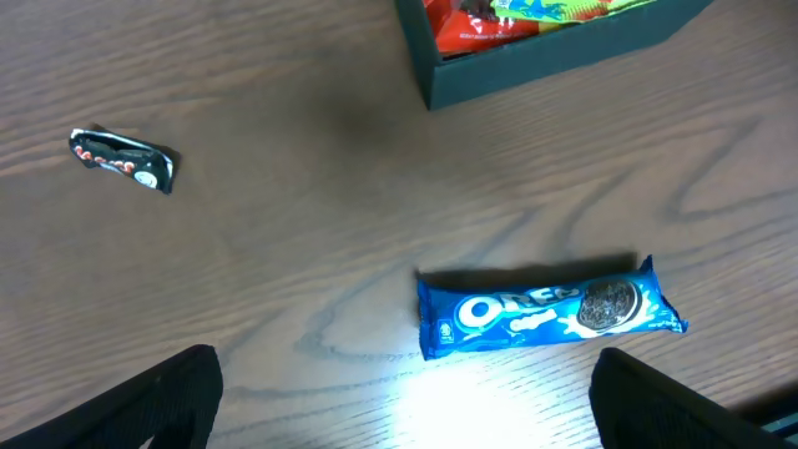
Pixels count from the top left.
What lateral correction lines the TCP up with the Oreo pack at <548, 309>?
Close to 0.099 meters right.
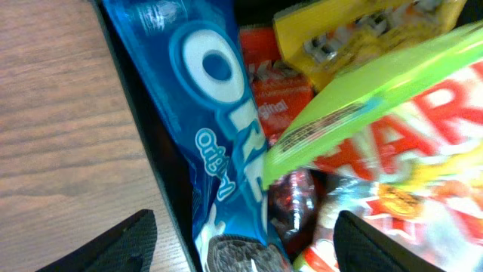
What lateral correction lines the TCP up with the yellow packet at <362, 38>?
Close to 0.071 meters right.
